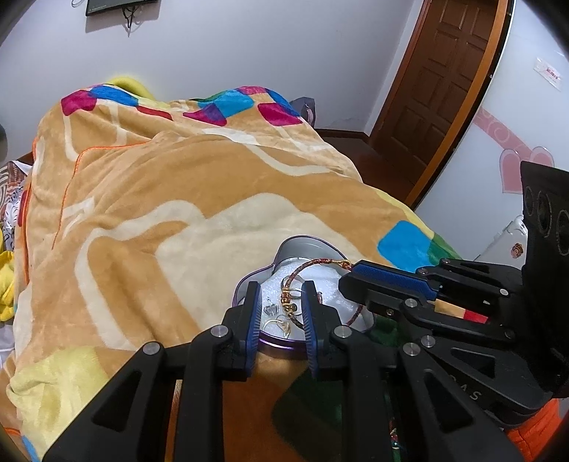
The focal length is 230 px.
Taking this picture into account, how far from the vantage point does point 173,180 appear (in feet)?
0.718

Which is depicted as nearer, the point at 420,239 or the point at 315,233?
the point at 315,233

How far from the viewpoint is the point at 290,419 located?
110 mm

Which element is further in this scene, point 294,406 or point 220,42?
point 220,42

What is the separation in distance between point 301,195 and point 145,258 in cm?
18.7

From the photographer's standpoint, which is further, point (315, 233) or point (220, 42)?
point (220, 42)

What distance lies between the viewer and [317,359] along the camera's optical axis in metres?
0.069

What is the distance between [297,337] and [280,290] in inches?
1.62

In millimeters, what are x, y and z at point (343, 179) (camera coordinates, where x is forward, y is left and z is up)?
(324, -88, 77)

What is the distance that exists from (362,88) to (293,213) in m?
1.950

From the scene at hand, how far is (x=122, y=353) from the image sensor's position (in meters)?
0.096

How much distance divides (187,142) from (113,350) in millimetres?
248

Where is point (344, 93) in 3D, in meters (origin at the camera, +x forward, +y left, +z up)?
(1.598, -0.506, 1.148)

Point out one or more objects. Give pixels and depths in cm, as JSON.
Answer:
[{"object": "wooden door", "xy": [441, 79], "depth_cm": 114.6}, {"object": "purple heart-shaped tin", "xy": [300, 242], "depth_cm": 19.2}]

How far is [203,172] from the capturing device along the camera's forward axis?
0.774 feet

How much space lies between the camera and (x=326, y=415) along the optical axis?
0.116m

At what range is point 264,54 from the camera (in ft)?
3.567

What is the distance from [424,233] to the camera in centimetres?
28.6
